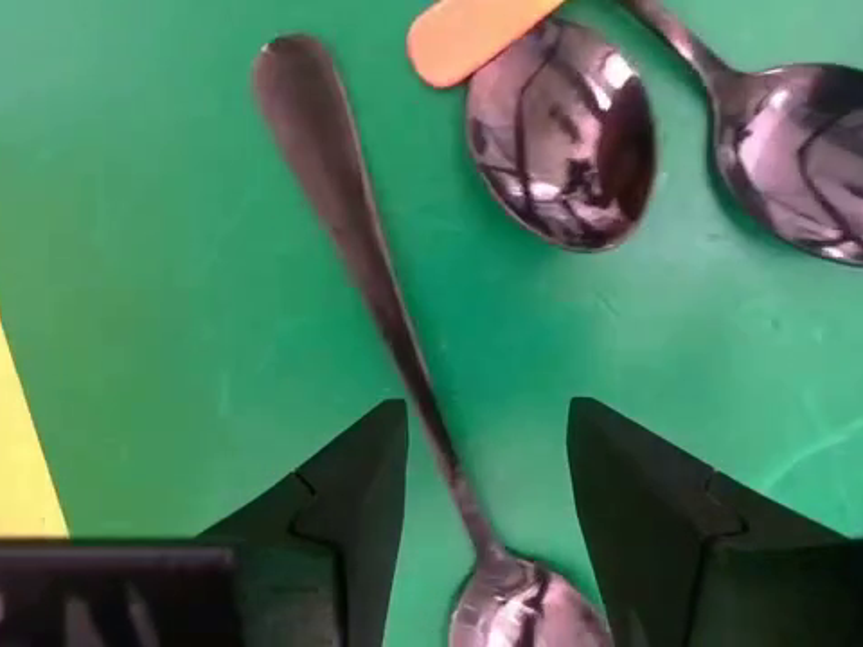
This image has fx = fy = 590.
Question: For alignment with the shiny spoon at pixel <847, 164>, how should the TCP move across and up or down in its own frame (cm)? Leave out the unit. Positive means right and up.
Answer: (8.0, 4.5)

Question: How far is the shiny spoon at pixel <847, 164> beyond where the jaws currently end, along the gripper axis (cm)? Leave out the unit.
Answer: 3.3

